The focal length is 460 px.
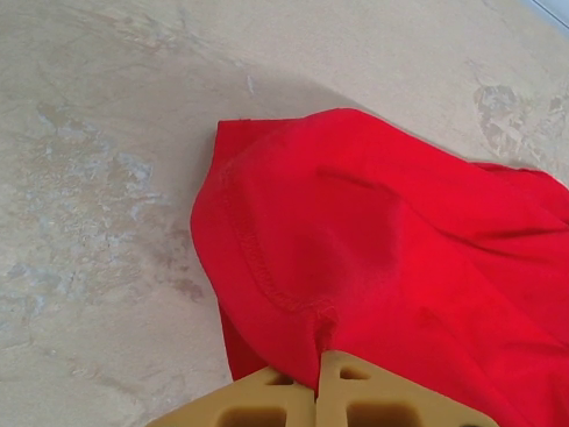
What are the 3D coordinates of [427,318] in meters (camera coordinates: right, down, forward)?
(0.100, 0.073, 0.312)

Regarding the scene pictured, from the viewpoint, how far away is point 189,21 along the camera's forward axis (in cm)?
31.5

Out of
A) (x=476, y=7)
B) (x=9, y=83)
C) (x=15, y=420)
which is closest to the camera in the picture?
(x=15, y=420)

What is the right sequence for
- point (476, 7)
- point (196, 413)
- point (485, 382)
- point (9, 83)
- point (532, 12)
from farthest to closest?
1. point (532, 12)
2. point (476, 7)
3. point (485, 382)
4. point (9, 83)
5. point (196, 413)

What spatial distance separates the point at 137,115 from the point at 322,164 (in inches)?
4.77

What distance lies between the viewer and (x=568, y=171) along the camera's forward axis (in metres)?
0.434

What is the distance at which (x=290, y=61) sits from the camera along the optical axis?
1.113 feet

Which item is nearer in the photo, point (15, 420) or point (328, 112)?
point (15, 420)

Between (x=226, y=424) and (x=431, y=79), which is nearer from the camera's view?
(x=226, y=424)

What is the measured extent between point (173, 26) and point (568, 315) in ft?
1.274

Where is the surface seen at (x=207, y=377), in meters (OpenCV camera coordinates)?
(-0.045, 0.096, 0.269)

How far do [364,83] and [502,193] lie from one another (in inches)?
5.67

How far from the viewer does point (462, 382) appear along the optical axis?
0.308 meters

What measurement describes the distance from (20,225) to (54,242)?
0.019m

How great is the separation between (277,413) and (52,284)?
8.55 inches

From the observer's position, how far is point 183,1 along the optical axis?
1.038 feet

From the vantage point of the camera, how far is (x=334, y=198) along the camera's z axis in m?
0.301

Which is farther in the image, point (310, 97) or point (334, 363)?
point (310, 97)

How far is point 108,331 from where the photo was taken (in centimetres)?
25.5

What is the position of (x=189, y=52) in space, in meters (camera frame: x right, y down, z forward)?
(-0.064, -0.109, 0.310)

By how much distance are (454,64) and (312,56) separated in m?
0.148

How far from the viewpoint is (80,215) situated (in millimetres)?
263

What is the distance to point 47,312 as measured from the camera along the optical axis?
0.809ft
